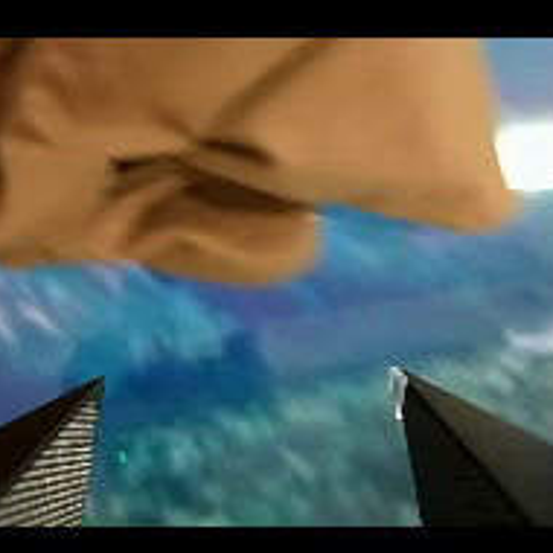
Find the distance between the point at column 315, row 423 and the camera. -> 309 mm
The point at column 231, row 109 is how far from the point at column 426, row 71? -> 71 mm
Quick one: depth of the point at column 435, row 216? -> 293 mm
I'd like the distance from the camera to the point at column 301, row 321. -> 308 mm
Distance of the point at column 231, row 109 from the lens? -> 250 mm
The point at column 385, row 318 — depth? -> 316 mm
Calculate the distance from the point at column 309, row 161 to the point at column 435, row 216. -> 69 mm
